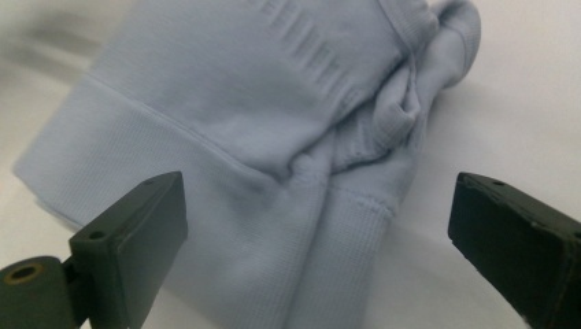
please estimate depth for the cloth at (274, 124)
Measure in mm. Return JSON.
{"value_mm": 112}
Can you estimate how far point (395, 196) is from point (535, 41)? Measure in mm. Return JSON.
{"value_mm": 144}
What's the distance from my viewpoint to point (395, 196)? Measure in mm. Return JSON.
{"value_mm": 106}
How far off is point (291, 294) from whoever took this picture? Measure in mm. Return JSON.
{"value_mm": 97}
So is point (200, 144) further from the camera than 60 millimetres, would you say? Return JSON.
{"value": true}
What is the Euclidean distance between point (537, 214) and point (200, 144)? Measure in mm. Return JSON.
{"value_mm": 106}
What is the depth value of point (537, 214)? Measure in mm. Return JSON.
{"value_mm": 66}
